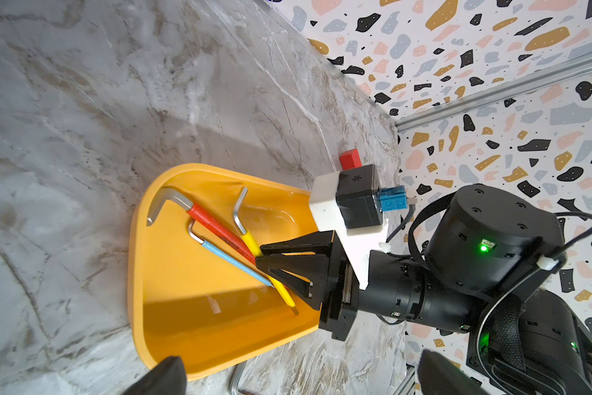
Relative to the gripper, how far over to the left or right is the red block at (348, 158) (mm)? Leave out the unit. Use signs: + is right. 90
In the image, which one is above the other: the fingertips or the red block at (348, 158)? the red block at (348, 158)
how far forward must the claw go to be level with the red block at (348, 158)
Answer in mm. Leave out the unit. 415
